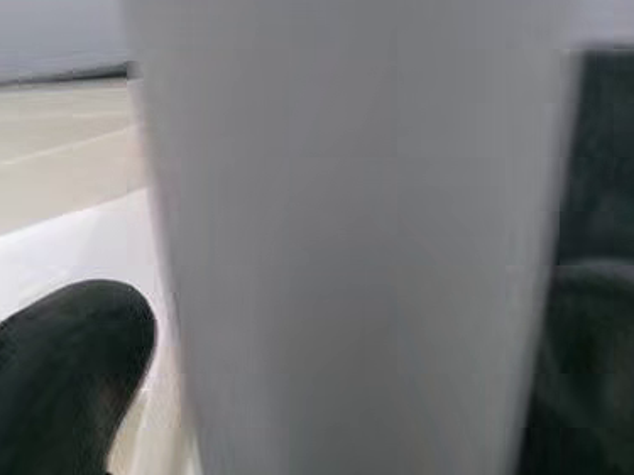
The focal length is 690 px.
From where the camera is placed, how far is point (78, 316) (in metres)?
0.081

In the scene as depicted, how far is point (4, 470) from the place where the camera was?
6.0 cm

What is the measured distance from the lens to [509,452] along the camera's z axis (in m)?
0.081

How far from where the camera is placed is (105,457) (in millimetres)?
90

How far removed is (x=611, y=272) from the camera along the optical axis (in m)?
0.091

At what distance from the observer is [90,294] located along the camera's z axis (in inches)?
3.72
